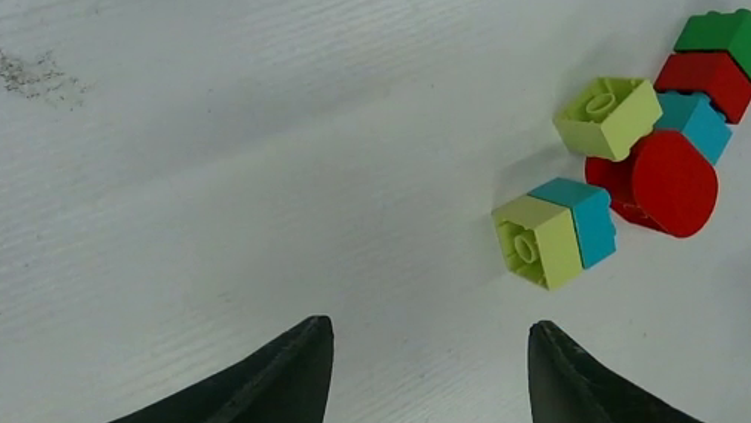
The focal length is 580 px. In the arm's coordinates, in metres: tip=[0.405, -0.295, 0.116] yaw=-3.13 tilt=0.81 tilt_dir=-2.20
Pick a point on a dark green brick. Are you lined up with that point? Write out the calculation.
Dark green brick: at (713, 31)
Going straight down, the gripper lands at: (310, 256)
Offset right in the picture ≈ 0.187 m
Offset up in the picture ≈ 0.090 m
Picture right, in the arm's axes = (cos(yaw), sin(yaw)) = (cos(-3.13), sin(-3.13)) = (-1.000, -0.012)
Picture up, in the arm's axes = (-sin(yaw), cos(yaw)) = (0.012, -1.000)
Move = offset right × picture right + offset up × picture up = 0.187 × (-1.000, -0.012) + 0.090 × (0.012, -1.000) = (-0.186, -0.092) m
Goal = tip + move = (0.405, -0.295) + (-0.186, -0.092) = (0.219, -0.387) m
Length of the move = √((-0.186)² + (-0.092)²) = 0.208 m
Lined up (within 0.02 m)? 0.208 ≥ 0.02, so no
